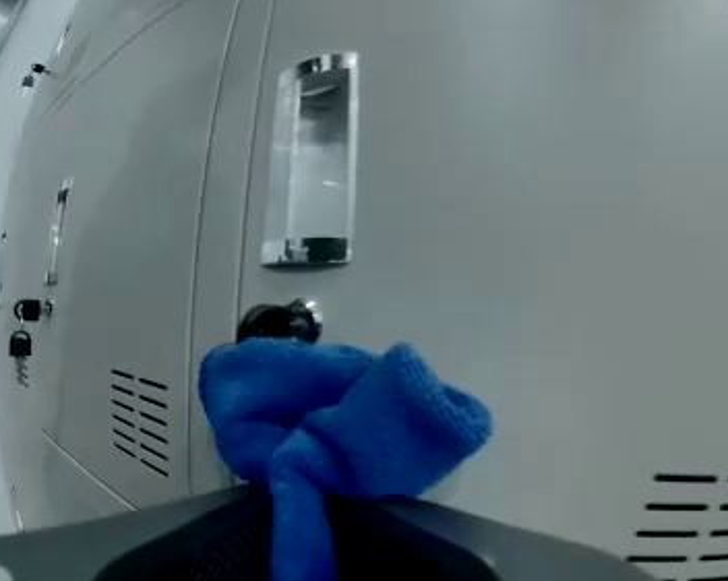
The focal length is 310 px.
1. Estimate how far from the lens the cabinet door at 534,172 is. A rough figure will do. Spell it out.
eleven centimetres
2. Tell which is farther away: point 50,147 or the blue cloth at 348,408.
point 50,147
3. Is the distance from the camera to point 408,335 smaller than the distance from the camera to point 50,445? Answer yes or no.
yes
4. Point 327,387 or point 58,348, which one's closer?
point 327,387
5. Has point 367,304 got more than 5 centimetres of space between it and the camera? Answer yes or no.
yes
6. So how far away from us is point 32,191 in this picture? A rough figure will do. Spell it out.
twenty-eight centimetres
